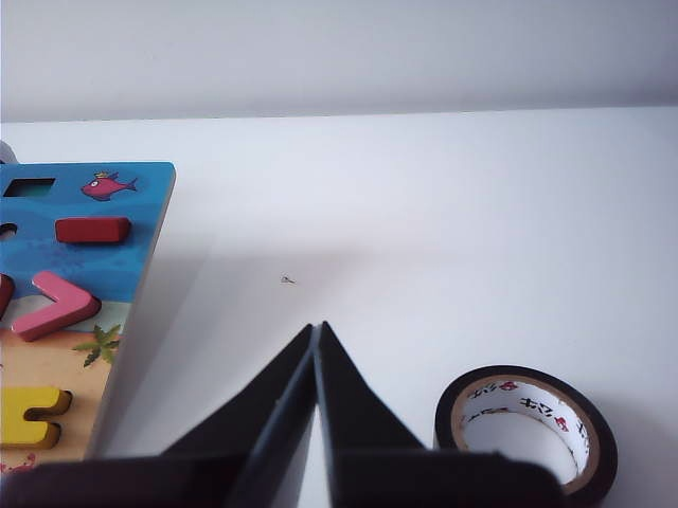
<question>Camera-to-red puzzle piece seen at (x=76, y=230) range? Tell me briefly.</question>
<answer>Approximately 0.245 m.</answer>
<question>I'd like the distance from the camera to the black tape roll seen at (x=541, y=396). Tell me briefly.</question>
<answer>I'd estimate 0.200 m.</answer>
